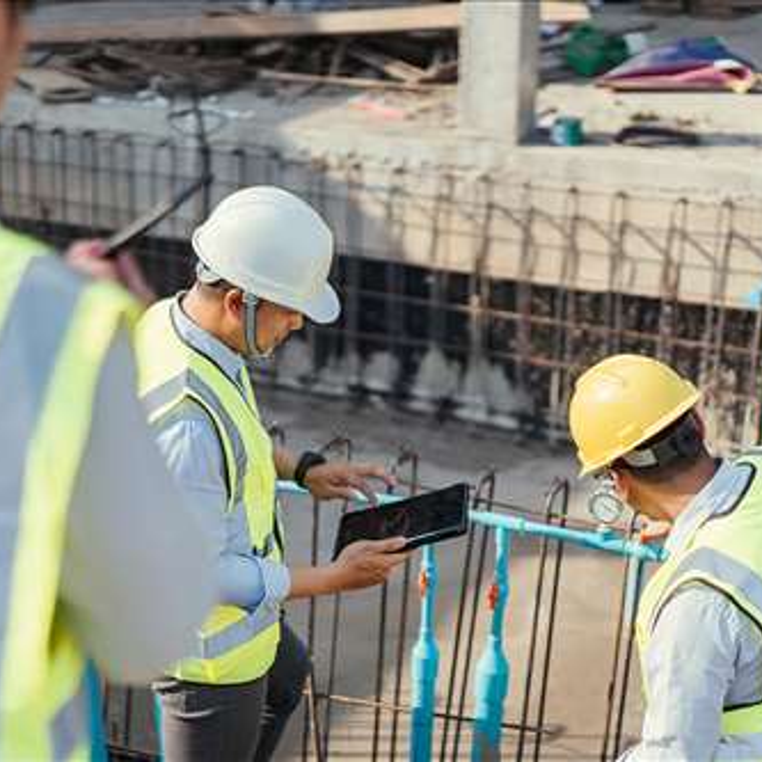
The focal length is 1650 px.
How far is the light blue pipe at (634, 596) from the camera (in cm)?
481.8
